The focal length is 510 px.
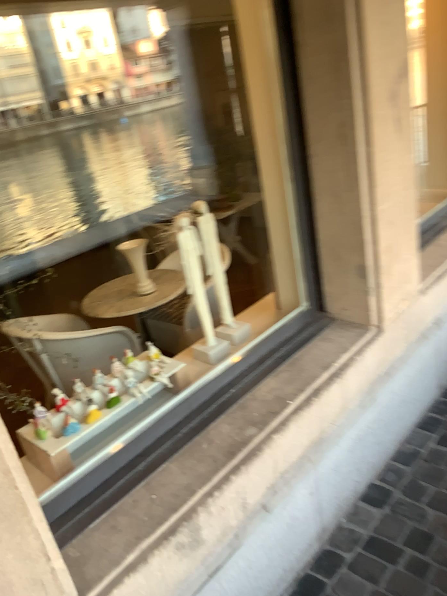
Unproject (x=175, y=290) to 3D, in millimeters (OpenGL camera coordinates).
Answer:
(-290, 45, -3050)

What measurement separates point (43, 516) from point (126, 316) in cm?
180

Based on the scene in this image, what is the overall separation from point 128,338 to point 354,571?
173 centimetres

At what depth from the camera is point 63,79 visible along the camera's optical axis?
13.0 ft

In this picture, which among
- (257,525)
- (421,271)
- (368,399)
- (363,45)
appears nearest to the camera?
(257,525)

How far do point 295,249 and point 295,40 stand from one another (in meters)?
0.67

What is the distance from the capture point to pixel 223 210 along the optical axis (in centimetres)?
444

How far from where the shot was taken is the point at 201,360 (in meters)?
1.86

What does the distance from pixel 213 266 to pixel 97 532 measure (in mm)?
985

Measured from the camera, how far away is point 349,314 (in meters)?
1.80

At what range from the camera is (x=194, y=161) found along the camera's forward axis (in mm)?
4457

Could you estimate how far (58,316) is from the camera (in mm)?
2927

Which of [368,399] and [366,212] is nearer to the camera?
[366,212]

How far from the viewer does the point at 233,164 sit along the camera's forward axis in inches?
172

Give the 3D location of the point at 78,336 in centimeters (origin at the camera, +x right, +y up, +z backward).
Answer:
(-75, -20, -262)

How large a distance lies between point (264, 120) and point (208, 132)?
8.56ft

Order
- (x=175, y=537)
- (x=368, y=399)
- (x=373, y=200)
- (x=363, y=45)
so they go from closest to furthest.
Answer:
(x=175, y=537), (x=363, y=45), (x=373, y=200), (x=368, y=399)

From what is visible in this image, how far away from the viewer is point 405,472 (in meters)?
1.81

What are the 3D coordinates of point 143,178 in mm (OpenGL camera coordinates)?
(-708, 1052, -4525)

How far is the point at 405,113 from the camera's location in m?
1.62

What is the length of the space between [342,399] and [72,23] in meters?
3.63

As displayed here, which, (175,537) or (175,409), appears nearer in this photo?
(175,537)

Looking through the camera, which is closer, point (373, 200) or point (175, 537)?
point (175, 537)
